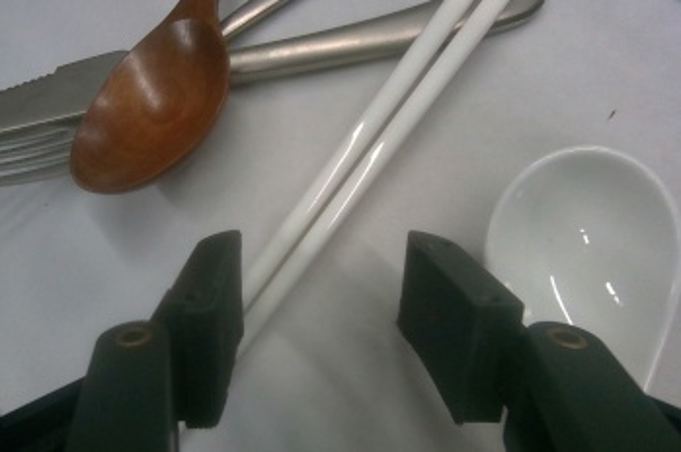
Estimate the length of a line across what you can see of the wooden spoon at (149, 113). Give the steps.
True size ≈ 5.4 cm
Opposite edges: (85, 187), (222, 32)
Size in pixels = √((222 − 85)² + (187 − 32)²) = 207 px
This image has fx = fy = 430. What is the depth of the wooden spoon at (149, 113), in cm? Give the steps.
Depth = focal length × true size / size in pixels = 430 × 5.4 / 207 = 11.2 cm
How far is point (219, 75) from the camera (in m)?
0.120
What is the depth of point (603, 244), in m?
0.101
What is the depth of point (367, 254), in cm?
12.1
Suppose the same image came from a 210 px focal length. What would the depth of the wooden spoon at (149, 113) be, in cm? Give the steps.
Depth = focal length × true size / size in pixels = 210 × 5.4 / 207 = 5.5 cm
